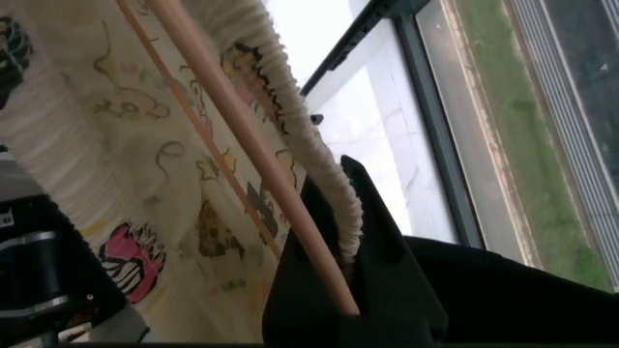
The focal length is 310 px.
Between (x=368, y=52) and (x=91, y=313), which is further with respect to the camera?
(x=368, y=52)

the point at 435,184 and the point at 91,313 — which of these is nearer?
the point at 91,313

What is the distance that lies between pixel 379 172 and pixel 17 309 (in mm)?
987

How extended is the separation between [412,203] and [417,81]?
0.48m

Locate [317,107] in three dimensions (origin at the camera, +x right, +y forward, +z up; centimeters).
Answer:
(3.4, 106.3, 22.2)

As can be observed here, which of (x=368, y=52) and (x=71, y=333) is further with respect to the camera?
(x=368, y=52)

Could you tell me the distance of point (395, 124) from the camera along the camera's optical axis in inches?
45.11

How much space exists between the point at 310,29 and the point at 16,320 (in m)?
1.11

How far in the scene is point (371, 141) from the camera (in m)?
1.09

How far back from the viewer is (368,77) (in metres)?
1.15

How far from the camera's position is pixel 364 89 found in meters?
1.14

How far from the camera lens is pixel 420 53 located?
1.23 meters

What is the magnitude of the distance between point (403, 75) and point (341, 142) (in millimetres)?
409

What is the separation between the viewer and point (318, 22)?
3.701 feet

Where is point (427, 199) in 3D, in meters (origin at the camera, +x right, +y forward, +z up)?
(0.425, 1.114, -0.095)

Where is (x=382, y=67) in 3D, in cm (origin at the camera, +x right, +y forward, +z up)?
(28.5, 119.1, 40.4)

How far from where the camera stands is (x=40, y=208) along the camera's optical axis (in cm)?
65.3

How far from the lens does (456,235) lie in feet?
3.66

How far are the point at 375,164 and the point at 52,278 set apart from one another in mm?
919

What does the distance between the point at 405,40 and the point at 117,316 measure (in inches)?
50.64

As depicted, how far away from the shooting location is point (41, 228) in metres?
0.66
